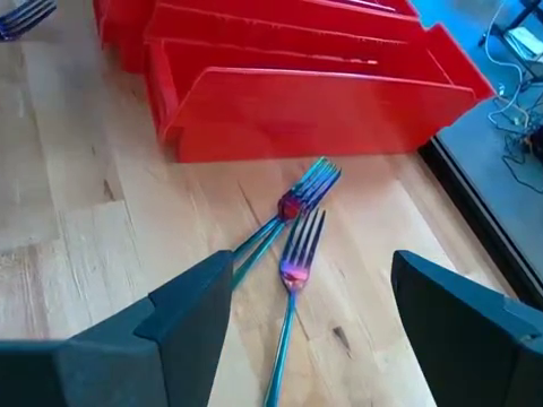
* **the tray at pixel 293,102 depth:** 9.6 inches.
* **the spot at 536,37 depth:** 112.5 inches.
* **the spot at 275,46 depth:** 12.4 inches.
* **the spot at 408,283 depth:** 3.6 inches.
* **the spot at 165,77 depth:** 9.7 inches.
* **the spot at 68,95 depth:** 11.2 inches.
* **camera range to the spot at 533,288:** 13.0 inches.
* **camera range to the spot at 413,113:** 12.2 inches.
